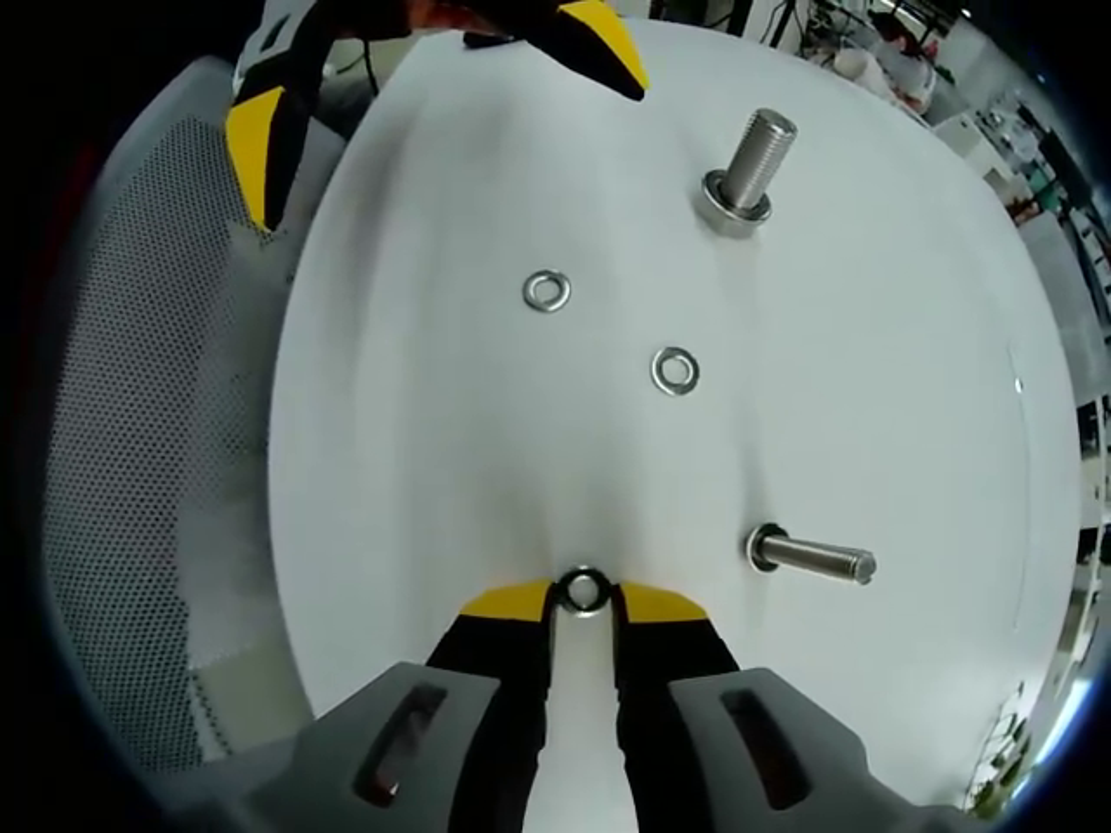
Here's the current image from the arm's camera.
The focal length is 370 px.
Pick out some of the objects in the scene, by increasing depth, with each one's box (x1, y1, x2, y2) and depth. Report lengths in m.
- silver metal bolt: [745, 524, 877, 585]; 0.114 m
- silver metal bolt: [700, 108, 797, 238]; 0.133 m

